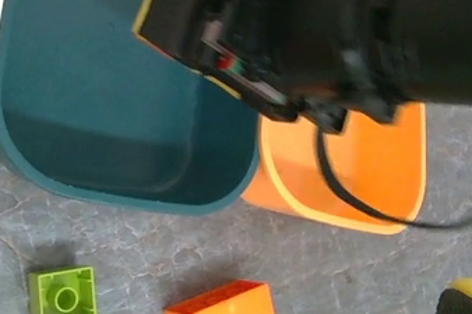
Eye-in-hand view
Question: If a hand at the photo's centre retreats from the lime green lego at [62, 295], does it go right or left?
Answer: right

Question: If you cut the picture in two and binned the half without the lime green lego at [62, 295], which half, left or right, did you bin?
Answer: right

